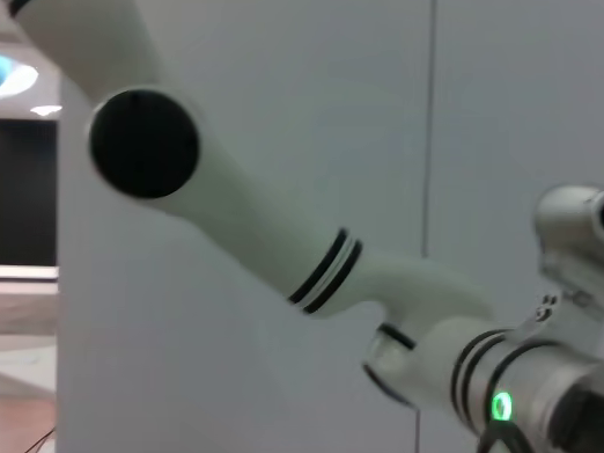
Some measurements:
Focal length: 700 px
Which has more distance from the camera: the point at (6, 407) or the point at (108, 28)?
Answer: point at (6, 407)
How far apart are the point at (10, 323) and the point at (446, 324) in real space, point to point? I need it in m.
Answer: 3.425
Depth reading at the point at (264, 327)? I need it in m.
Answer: 0.713
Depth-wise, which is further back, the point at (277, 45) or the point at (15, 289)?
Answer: point at (15, 289)
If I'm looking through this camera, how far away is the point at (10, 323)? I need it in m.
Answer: 3.502
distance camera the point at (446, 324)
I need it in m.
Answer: 0.461
